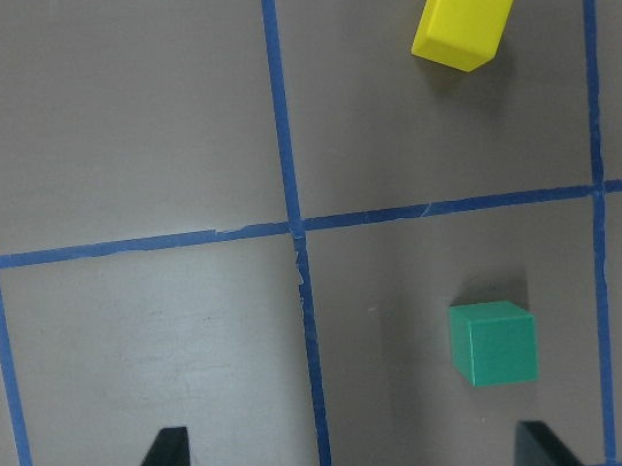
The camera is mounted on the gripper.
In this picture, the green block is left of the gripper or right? right
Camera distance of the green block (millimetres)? 387
